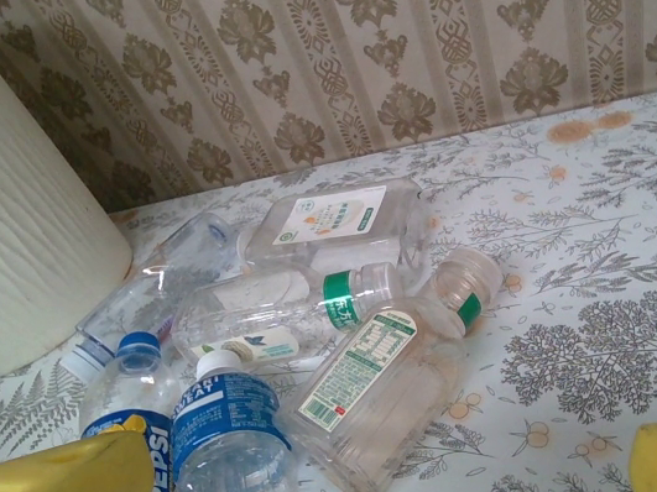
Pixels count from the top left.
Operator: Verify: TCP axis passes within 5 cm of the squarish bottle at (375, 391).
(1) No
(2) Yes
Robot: (1)
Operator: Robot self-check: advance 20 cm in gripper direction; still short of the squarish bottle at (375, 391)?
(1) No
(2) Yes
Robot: (1)
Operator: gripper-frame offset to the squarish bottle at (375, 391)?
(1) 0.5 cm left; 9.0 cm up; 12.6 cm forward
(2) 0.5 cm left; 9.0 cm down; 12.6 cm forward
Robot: (2)
